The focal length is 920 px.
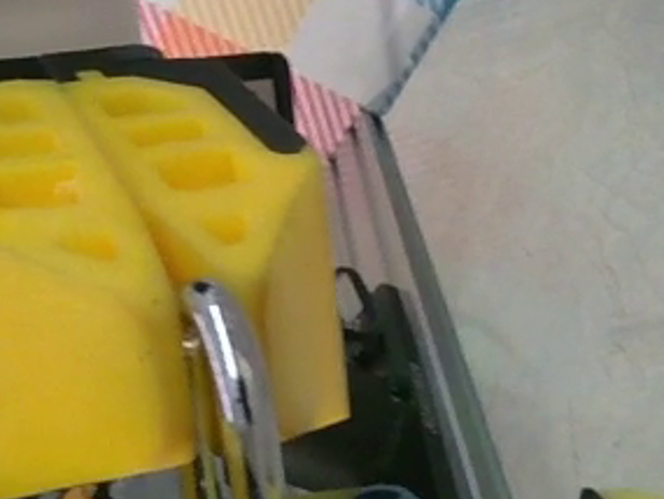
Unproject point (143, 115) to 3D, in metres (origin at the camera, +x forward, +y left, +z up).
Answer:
(0.123, 0.026, 0.018)

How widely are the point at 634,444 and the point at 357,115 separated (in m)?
0.431

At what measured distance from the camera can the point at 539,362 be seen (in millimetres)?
376

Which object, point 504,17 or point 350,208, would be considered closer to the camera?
point 504,17

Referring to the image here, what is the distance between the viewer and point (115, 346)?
8.0 centimetres

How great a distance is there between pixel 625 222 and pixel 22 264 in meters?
0.312

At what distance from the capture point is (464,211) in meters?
0.485

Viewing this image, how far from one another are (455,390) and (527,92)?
0.516 feet

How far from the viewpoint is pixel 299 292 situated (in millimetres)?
94

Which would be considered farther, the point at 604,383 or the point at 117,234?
the point at 604,383

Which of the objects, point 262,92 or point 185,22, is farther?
point 185,22

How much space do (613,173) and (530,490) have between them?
0.426 ft

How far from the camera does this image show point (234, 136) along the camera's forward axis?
11.1 cm

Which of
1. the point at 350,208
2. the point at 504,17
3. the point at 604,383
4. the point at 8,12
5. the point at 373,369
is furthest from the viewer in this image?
the point at 350,208

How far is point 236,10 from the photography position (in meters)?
0.648

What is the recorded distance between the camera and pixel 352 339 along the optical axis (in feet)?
1.603

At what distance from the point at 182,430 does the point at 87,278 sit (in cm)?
1.6

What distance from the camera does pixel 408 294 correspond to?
0.504 meters

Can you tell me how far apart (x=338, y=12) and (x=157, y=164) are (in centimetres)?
57.8

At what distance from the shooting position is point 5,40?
0.494 feet

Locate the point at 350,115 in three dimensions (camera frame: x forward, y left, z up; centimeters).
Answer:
(70.1, -1.4, 10.3)

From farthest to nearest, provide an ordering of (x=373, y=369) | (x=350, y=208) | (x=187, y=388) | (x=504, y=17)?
(x=350, y=208) > (x=504, y=17) > (x=373, y=369) > (x=187, y=388)

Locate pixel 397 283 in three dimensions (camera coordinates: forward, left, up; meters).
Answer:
(0.522, -0.036, -0.018)
